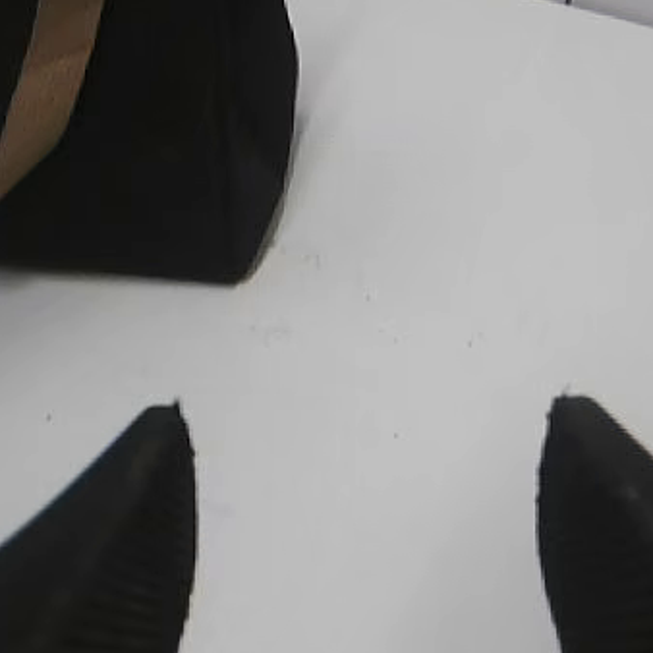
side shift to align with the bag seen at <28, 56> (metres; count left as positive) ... 0.139
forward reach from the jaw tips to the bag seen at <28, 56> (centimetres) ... 30.7
